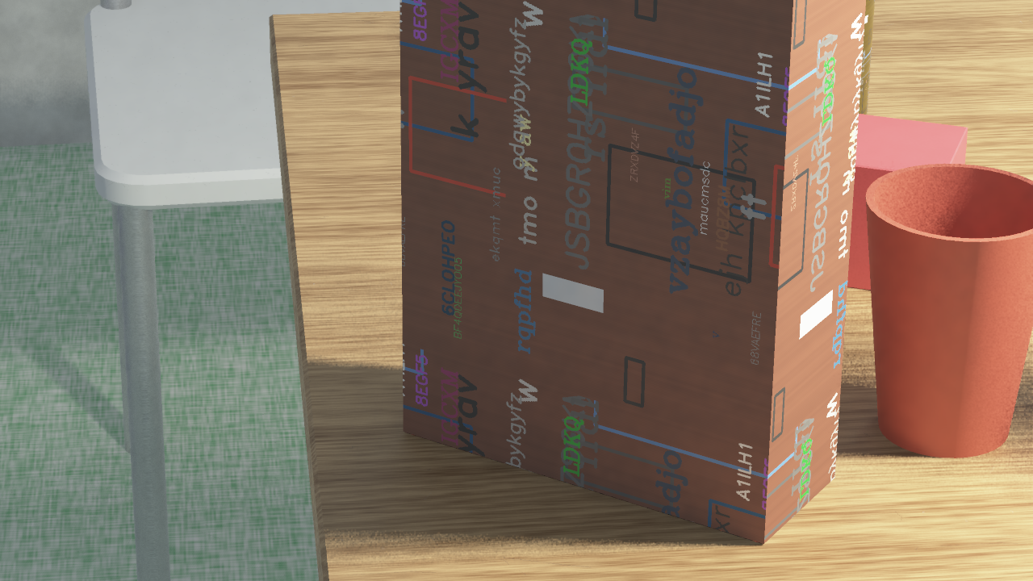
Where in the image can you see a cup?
(950,304)

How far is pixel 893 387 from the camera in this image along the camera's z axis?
1.124 meters

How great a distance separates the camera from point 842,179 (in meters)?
1.047

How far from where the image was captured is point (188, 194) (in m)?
2.316

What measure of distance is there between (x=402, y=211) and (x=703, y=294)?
0.129m

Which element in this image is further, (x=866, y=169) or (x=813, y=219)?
(x=866, y=169)

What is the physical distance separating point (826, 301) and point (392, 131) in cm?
40.1

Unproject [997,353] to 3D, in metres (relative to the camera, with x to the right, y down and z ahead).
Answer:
(0.182, 0.024, 1.105)

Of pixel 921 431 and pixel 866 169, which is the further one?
pixel 866 169

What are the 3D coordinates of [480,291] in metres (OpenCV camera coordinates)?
(-0.013, 0.000, 1.094)

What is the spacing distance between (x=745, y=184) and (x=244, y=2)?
1702mm

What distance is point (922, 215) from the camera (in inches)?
44.99

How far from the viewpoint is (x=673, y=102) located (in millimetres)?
1016

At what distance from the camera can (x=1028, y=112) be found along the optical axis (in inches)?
56.90

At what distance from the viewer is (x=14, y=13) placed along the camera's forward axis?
3460 millimetres

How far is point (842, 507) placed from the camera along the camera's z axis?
3.583ft

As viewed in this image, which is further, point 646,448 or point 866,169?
point 866,169

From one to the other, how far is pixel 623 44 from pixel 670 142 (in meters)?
0.038
